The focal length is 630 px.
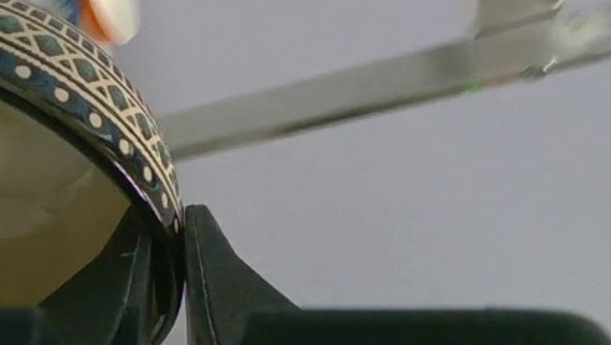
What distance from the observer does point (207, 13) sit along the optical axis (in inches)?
32.43

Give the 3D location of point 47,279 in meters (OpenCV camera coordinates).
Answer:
(-0.071, 0.030, 0.166)

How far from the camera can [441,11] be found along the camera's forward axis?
0.794 metres

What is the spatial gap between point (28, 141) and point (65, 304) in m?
0.096

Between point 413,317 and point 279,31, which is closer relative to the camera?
point 413,317

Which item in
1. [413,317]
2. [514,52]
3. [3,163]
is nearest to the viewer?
[413,317]

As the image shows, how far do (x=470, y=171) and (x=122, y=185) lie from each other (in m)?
0.696

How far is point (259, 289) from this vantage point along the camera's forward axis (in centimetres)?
9.2

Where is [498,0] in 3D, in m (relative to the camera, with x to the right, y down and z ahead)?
(0.071, -0.065, 0.250)

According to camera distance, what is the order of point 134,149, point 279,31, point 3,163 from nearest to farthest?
point 134,149 < point 3,163 < point 279,31

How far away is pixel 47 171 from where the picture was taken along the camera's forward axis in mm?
165

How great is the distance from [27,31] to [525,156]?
718 millimetres

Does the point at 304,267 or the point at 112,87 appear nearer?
the point at 112,87

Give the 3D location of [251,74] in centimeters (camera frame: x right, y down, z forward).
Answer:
(-7.0, -12.7, 81.0)

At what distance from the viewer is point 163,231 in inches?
4.58

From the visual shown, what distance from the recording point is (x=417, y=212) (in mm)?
774

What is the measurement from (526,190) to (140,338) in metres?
0.736

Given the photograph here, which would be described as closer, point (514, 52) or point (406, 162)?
point (514, 52)

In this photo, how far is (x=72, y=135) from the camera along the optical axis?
10.1 centimetres

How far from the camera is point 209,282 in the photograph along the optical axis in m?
0.093

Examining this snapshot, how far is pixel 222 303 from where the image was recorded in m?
0.085

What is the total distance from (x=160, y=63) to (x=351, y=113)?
61.4 centimetres

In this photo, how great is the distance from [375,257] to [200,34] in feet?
1.175
